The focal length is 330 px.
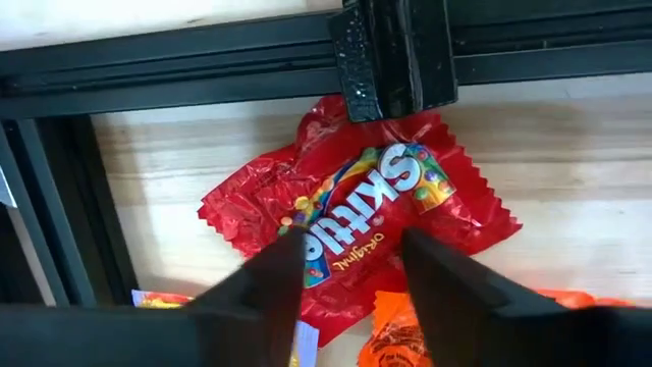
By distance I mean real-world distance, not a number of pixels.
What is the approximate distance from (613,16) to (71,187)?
162 mm

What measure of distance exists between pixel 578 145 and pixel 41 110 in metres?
0.16

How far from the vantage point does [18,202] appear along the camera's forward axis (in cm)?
11.3

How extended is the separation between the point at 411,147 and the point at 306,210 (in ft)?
0.12

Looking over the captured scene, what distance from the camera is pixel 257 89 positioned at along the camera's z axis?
88 millimetres

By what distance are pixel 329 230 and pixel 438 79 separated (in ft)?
0.18

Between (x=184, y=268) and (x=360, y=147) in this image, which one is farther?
(x=184, y=268)

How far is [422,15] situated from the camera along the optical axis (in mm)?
67

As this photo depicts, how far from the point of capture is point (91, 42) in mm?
90

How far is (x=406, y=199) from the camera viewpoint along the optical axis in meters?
0.10

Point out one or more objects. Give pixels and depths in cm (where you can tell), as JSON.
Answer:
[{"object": "orange packet", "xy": [408, 337]}, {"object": "black frame rail", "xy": [205, 56], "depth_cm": 8.8}]

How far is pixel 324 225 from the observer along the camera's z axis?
10.5 centimetres

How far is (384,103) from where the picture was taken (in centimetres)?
7.4

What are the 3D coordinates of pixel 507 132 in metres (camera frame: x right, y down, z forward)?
(0.052, -0.016, 0.094)

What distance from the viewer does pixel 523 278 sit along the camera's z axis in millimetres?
108

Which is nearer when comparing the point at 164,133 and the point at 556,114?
the point at 556,114

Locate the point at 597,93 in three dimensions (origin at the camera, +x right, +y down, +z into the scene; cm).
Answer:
(7.2, -2.5, 8.7)

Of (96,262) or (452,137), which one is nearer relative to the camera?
(452,137)
